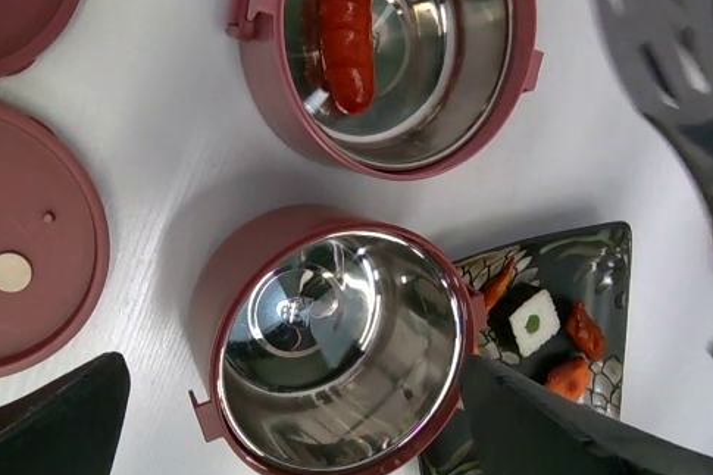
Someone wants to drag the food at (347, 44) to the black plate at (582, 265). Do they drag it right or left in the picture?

Right

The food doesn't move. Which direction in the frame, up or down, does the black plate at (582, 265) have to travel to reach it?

Up

